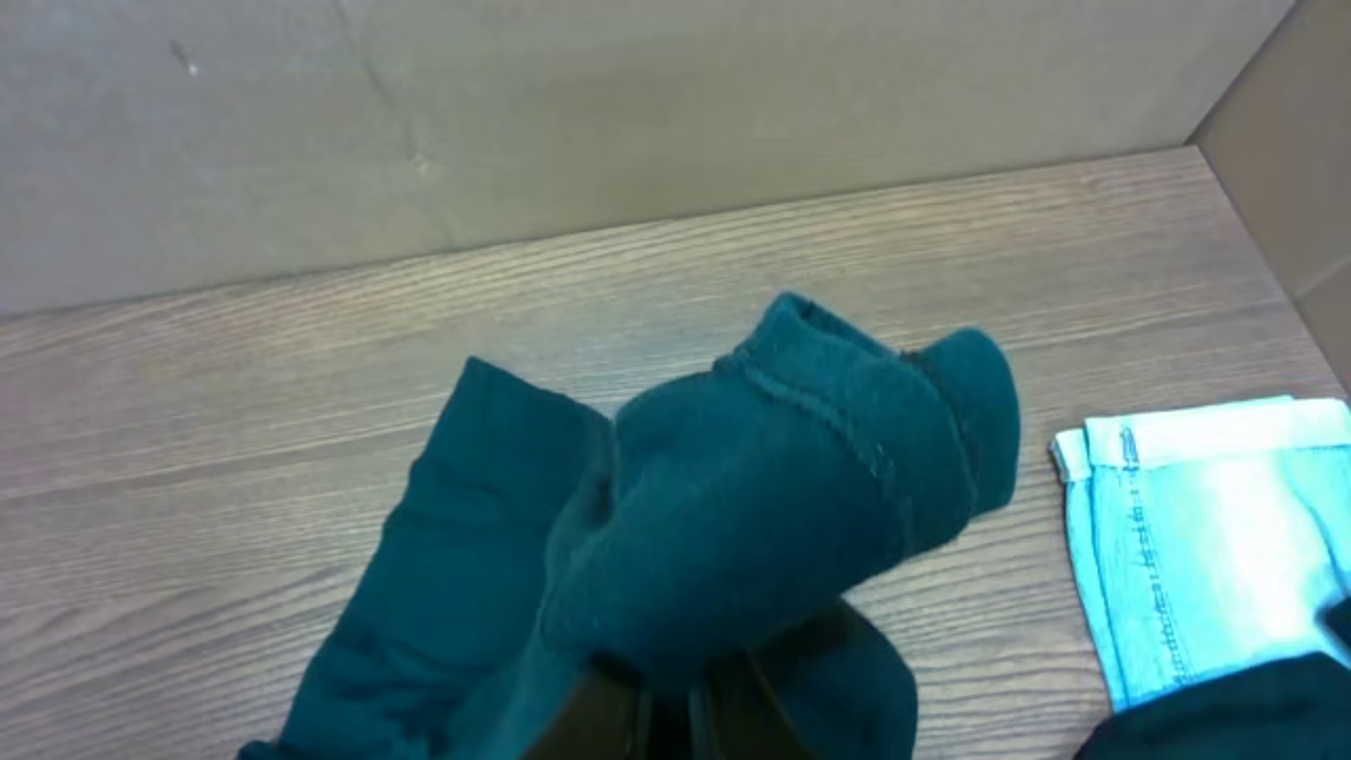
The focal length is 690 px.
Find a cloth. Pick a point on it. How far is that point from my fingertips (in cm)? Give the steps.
Where the fingertips would meet: at (667, 629), depth ≈ 9.5 cm
Cloth: at (1208, 488), depth ≈ 47.7 cm
Ahead = object depth - fingertip depth = 47.7 - 9.5 = 38.2 cm
Right of the fingertips ≈ 38.0 cm
Down from the fingertips ≈ 4.4 cm
Straight-line distance = √(ahead² + right² + down²) = √(38.2² + 38.0² + 4.4²) = 54.1 cm
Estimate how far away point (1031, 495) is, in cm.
48.9
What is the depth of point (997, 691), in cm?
43.9
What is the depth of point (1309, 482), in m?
0.475
